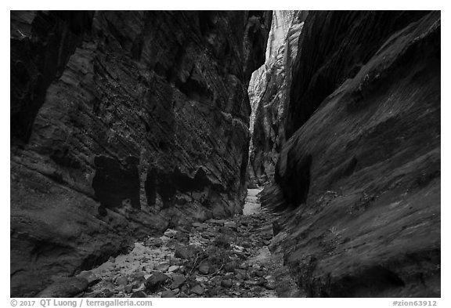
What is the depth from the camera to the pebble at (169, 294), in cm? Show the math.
Edge pixels: (161, 294), (175, 294)
Physical span parallel to the image plane: about 37.4 cm
Span in pixels = 175 - 161 = 14 px
Focal length: about 300 px
Depth = focal length * physical span / span in pixels = 300 * 37.4 / 14 = 801.4 cm
